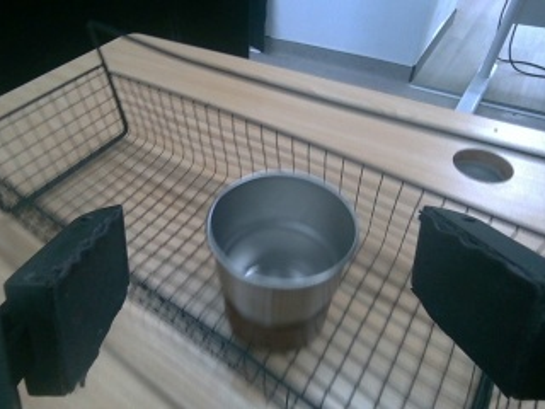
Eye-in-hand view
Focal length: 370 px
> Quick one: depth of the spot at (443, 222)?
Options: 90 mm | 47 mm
90 mm
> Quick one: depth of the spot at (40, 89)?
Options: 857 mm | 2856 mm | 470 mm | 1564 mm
470 mm
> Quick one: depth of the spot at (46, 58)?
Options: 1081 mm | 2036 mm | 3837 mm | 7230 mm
1081 mm
